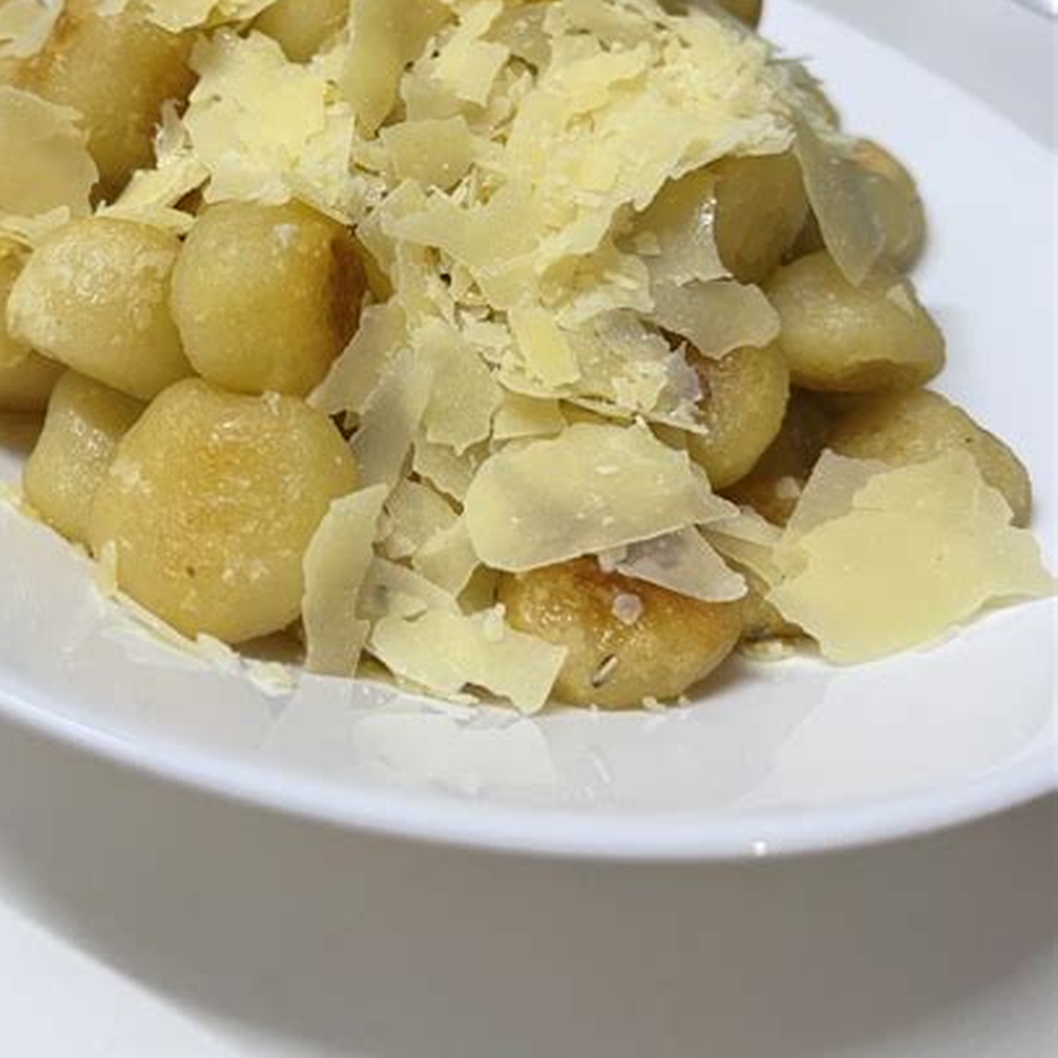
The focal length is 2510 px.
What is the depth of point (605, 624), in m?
0.27
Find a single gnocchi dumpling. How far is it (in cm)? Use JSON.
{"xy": [220, 506], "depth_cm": 26.9}
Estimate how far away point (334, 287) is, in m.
0.28
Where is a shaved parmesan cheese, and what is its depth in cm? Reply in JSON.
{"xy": [908, 561], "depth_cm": 27.9}
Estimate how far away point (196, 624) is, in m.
0.27
